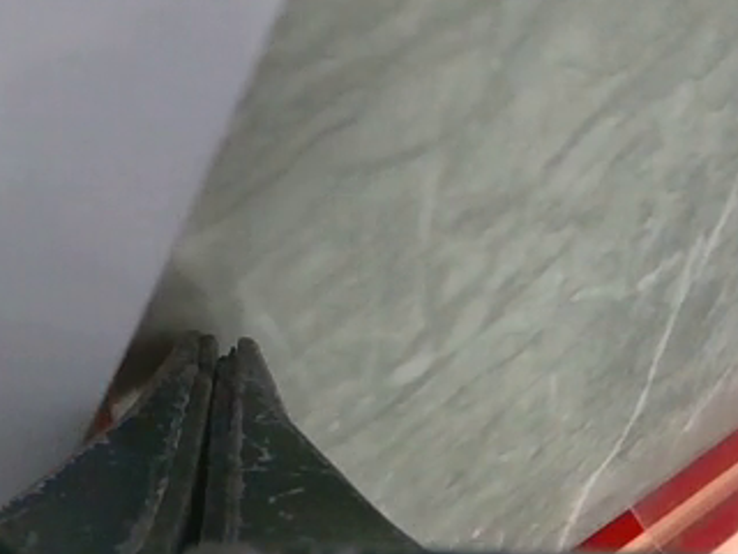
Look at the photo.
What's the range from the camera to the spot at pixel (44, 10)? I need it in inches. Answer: approx. 4.3 inches
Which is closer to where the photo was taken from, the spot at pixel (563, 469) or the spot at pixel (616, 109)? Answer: the spot at pixel (616, 109)
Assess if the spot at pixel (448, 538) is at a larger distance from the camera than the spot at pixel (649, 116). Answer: yes
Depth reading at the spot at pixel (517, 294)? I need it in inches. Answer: approx. 7.7 inches
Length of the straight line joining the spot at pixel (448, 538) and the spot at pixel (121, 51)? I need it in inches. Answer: approx. 5.7 inches
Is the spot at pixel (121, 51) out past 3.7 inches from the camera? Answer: yes
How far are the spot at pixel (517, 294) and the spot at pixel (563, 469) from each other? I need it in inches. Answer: approx. 2.6 inches
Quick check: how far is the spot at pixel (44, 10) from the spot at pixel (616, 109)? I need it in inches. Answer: approx. 4.4 inches
